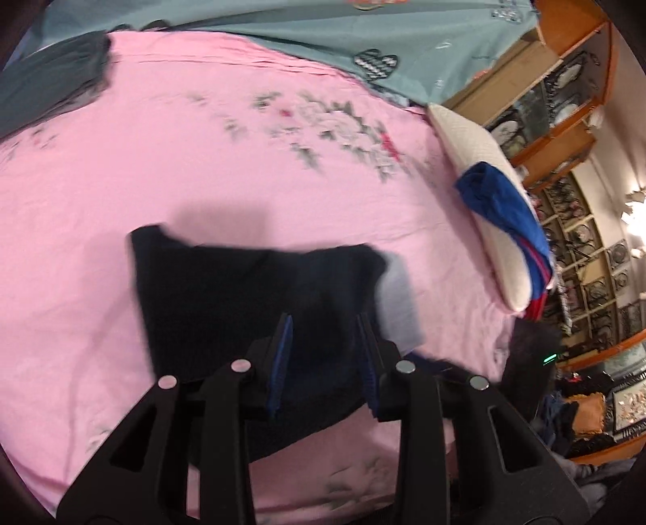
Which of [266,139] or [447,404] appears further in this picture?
[266,139]

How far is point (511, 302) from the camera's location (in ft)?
1.579

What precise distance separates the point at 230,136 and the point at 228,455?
31.7cm

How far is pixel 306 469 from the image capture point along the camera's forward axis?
167mm

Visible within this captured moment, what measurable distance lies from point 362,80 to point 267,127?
361 mm

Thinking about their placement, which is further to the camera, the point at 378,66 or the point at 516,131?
the point at 516,131

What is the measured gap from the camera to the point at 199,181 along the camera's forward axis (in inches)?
9.10

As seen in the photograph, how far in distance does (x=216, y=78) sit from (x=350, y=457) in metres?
0.522

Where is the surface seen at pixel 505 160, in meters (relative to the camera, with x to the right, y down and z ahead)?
(0.625, -0.328, 0.633)

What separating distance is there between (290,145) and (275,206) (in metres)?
0.108

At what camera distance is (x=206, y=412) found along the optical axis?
5.2cm

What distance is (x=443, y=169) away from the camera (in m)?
0.642

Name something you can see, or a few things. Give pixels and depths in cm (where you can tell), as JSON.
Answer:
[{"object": "pink bedsheet", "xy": [202, 161], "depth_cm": 24.0}, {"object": "dark navy pants", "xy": [242, 299]}, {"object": "teal blanket", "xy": [323, 36]}, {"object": "white pillow", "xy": [470, 143], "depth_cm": 59.6}, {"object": "blue garment", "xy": [501, 206], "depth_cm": 49.5}, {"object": "dark green folded garment", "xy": [44, 89]}]

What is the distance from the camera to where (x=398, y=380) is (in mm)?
69

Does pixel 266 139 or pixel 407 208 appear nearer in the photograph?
pixel 266 139

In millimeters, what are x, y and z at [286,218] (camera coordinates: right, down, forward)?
(-40, -43, 274)

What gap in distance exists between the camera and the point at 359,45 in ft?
1.367

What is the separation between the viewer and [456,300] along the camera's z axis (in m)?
0.401
